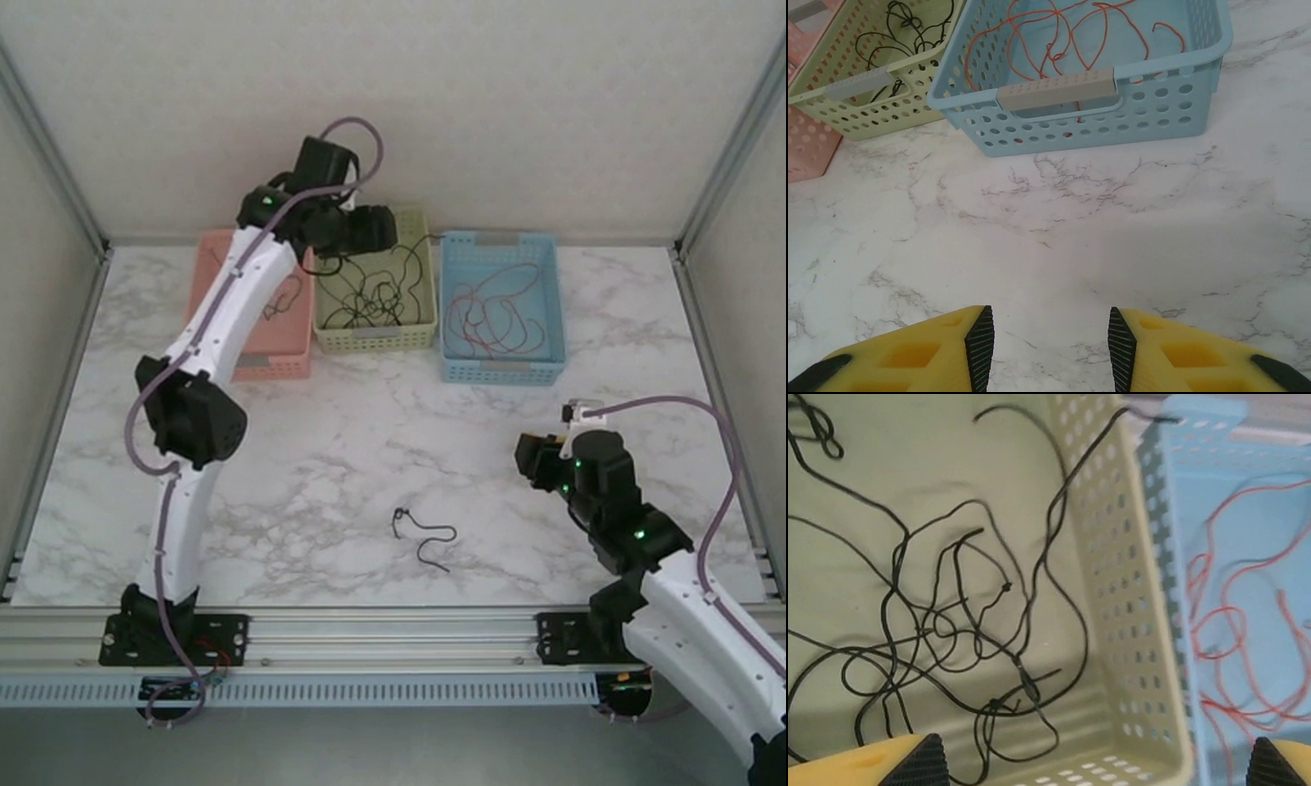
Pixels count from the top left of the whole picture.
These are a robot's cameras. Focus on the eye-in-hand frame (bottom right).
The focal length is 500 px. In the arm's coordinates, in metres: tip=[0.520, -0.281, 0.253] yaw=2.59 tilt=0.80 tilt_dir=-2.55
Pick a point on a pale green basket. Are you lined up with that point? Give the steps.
Pale green basket: pixel (1116, 560)
Where the gripper would land if lowered straight down: (953, 727)
Gap right in the image ≈ 0.081 m
Gap up in the image ≈ 0.099 m
Image right, in the arm's axes = (cos(yaw), sin(yaw)) = (cos(2.59), sin(2.59)) = (-0.852, 0.524)
Image up, in the arm's axes = (-sin(yaw), cos(yaw)) = (-0.524, -0.852)
Move = gap right × image right + gap up × image up = 0.081 × (-0.852, 0.524) + 0.099 × (-0.524, -0.852) = (-0.121, -0.042) m
Goal = tip + move = (0.520, -0.281) + (-0.121, -0.042) = (0.399, -0.323) m
Length of the move = √((-0.121)² + (-0.042)²) = 0.128 m
Lined up (within 0.02 m)? 0.128 ≥ 0.02, so no
